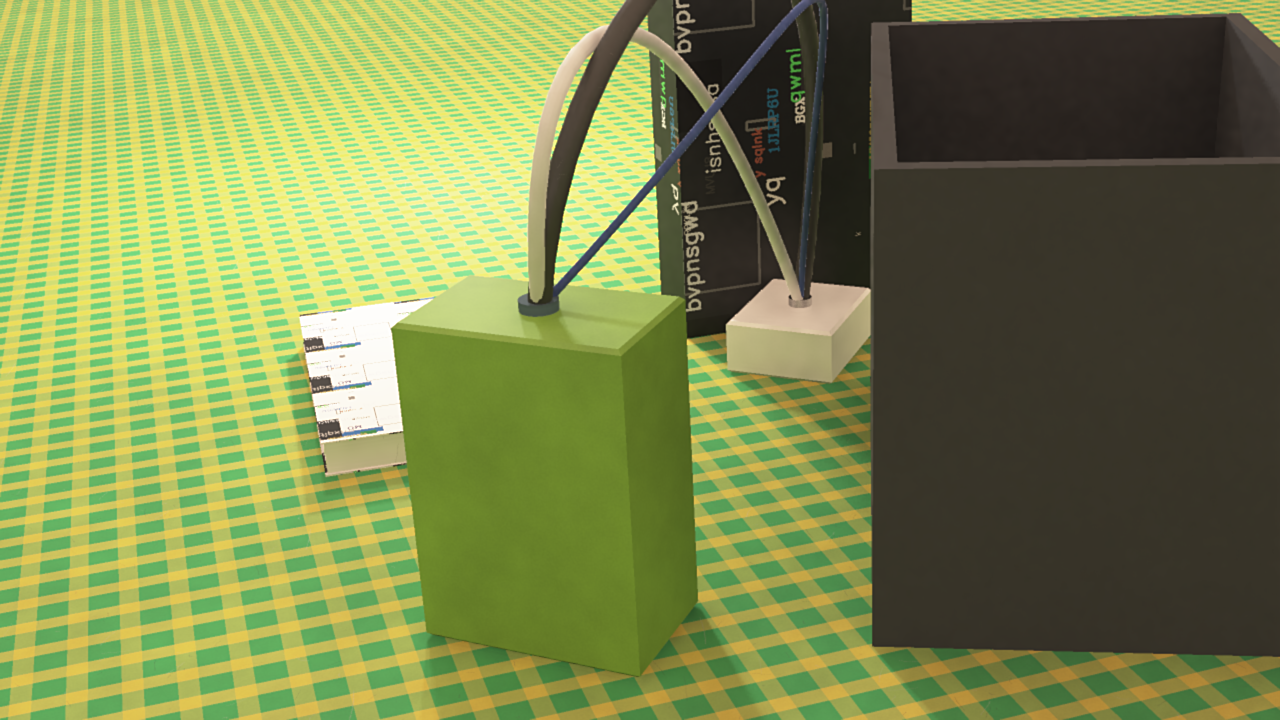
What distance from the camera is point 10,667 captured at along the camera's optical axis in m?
0.747

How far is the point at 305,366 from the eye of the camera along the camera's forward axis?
1071mm

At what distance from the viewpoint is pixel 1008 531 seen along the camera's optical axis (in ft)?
2.284

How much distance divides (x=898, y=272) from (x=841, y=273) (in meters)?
0.441

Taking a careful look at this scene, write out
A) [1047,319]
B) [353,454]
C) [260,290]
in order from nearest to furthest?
1. [1047,319]
2. [353,454]
3. [260,290]

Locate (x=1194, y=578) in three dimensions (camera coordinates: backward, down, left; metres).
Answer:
(-0.693, 0.093, -0.236)

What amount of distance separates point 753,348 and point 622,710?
14.36 inches

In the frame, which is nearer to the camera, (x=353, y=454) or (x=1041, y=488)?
(x=1041, y=488)

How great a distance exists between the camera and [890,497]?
69.7 cm

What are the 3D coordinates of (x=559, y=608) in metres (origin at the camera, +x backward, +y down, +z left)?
(-0.715, 0.109, 0.035)

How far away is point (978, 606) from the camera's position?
712mm

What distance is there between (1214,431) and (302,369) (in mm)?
607

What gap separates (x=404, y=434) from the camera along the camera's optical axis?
71.4 cm

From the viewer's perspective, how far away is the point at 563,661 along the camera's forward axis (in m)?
0.727

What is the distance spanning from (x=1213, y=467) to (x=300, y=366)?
2.003 feet

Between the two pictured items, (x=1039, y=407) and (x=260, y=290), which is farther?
(x=260, y=290)

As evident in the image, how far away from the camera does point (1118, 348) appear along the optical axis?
65.8 centimetres

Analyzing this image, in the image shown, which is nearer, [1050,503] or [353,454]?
[1050,503]

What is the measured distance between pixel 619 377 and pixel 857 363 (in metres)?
0.399

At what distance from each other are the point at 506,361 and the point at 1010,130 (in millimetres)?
384

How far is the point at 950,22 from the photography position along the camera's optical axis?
2.975 ft

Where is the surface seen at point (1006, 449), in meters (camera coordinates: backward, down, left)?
(-0.682, 0.037, -0.153)

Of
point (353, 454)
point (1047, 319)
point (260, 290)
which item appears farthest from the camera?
point (260, 290)
